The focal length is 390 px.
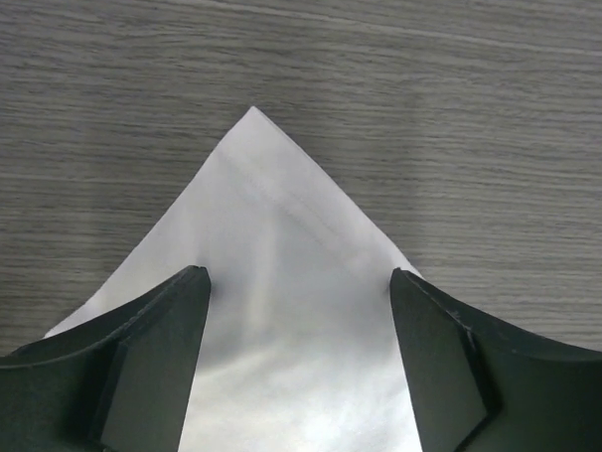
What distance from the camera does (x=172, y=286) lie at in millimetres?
120

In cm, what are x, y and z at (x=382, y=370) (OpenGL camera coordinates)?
(3.5, -6.1, -16.3)

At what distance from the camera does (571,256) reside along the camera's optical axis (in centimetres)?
16.7

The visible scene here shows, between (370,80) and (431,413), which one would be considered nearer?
(431,413)

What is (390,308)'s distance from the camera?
16.2 centimetres

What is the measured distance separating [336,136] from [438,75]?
0.049 meters

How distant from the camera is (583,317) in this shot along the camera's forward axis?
169mm

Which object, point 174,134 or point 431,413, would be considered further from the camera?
point 174,134

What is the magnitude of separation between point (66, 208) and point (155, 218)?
0.110 ft

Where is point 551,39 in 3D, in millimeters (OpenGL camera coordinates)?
(105, 78, -159)

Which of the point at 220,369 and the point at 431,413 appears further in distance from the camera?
the point at 220,369

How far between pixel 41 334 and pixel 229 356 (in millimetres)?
73

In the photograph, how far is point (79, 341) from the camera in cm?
8.0

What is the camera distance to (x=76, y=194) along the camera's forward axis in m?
0.149

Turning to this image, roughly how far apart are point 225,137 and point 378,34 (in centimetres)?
7.3

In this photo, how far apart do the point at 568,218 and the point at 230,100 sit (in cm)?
15.1

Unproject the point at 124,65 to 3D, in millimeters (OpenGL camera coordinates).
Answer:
(-66, 60, -147)

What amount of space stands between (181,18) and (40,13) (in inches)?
1.98

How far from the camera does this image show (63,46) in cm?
14.5

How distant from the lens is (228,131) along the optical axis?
152 mm

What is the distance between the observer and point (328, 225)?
15.7 cm
